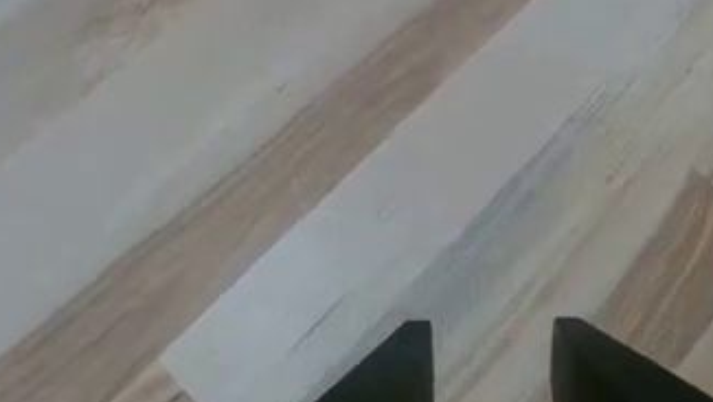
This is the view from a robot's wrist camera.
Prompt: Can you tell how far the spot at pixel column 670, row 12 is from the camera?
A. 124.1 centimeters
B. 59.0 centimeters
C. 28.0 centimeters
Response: C

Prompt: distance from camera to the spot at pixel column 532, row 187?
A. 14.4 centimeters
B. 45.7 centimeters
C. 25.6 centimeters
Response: C

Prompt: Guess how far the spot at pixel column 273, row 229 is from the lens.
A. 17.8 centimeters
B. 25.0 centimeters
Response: B

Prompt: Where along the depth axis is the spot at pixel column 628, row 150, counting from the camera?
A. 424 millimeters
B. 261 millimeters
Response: B

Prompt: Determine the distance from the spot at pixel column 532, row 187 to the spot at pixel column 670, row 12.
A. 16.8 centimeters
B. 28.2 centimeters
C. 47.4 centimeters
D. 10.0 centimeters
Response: D

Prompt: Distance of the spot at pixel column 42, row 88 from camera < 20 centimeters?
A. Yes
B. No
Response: B

